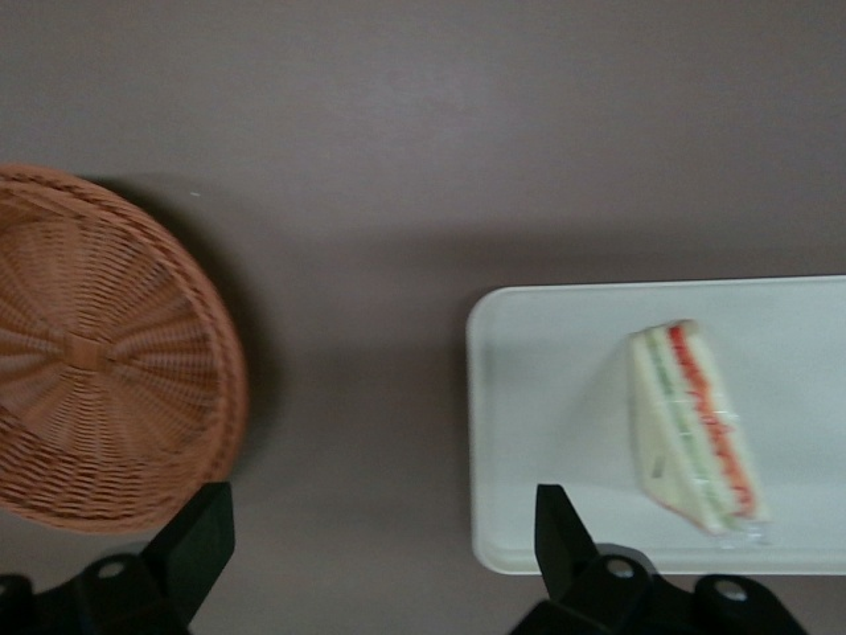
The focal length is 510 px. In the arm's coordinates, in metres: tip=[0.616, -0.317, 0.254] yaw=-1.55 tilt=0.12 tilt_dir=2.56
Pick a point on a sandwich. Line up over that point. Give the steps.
Sandwich: pixel (694, 431)
Spot straight below the gripper: (431, 307)
Offset right in the image ~ 0.184 m
Offset up in the image ~ -0.073 m
Image right, in the arm's axes = (cos(yaw), sin(yaw)) = (cos(-1.55), sin(-1.55)) = (0.021, -1.000)
Image up, in the arm's axes = (-sin(yaw), cos(yaw)) = (1.000, 0.021)
Move = offset right * image right + offset up * image up = 0.184 * (0.021, -1.000) + (-0.073) * (1.000, 0.021) = (-0.069, -0.186) m
New position = tip + move = (0.616, -0.317) + (-0.069, -0.186) = (0.547, -0.503) m
Distance to move = sqrt((-0.069)**2 + (-0.186)**2) = 0.198 m
Lined up already (within 0.02 m)? 0.198 >= 0.02, so no
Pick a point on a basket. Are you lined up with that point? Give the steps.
Basket: pixel (106, 357)
Spot straight below the gripper: (431, 307)
Offset right in the image ~ -0.267 m
Offset up in the image ~ -0.039 m
Image right, in the arm's axes = (cos(yaw), sin(yaw)) = (cos(-1.55), sin(-1.55)) = (0.021, -1.000)
Image up, in the arm's axes = (-sin(yaw), cos(yaw)) = (1.000, 0.021)
Move = offset right * image right + offset up * image up = -0.267 * (0.021, -1.000) + (-0.039) * (1.000, 0.021) = (-0.045, 0.266) m
New position = tip + move = (0.616, -0.317) + (-0.045, 0.266) = (0.571, -0.051) m
Distance to move = sqrt((-0.045)**2 + 0.266**2) = 0.270 m
Lined up (within 0.02 m)? 0.270 >= 0.02, so no
